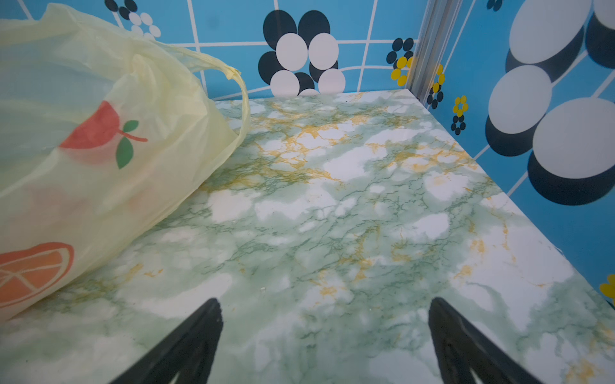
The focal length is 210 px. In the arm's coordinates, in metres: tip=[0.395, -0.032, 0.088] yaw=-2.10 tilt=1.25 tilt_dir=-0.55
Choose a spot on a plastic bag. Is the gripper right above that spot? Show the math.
Plastic bag: at (116, 135)
Where the gripper would land: (316, 348)
Gap right in the picture ≈ -0.139 m
Gap up in the picture ≈ 0.093 m
Picture right, in the arm's axes = (cos(yaw), sin(yaw)) = (cos(-2.10), sin(-2.10)) = (-0.505, -0.863)
Picture up, in the arm's axes = (-sin(yaw), cos(yaw)) = (0.863, -0.505)
Move = gap right × picture right + gap up × picture up = -0.139 × (-0.505, -0.863) + 0.093 × (0.863, -0.505) = (0.150, 0.073) m
Target = tip + move = (0.395, -0.032) + (0.150, 0.073) = (0.545, 0.041) m
Distance to move = √(0.150² + 0.073²) = 0.167 m
Lined up (within 0.02 m)? 0.167 ≥ 0.02, so no
